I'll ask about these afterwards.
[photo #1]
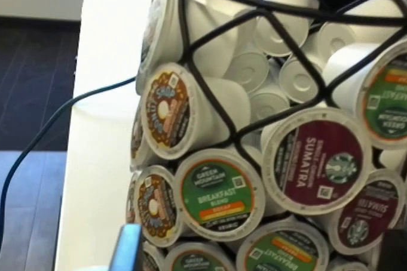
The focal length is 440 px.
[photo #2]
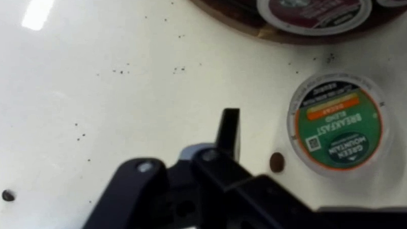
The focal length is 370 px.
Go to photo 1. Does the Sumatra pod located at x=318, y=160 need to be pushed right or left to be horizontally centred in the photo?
left

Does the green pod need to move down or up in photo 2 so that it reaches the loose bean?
down

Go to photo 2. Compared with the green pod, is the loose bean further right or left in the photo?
left

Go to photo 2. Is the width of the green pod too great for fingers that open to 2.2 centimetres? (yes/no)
yes

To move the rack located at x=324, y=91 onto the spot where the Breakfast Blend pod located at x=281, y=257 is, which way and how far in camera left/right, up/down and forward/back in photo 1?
1.2 centimetres left, then 8.0 centimetres down, then 3.4 centimetres forward

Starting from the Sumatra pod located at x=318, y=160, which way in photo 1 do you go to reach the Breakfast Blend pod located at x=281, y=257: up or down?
down

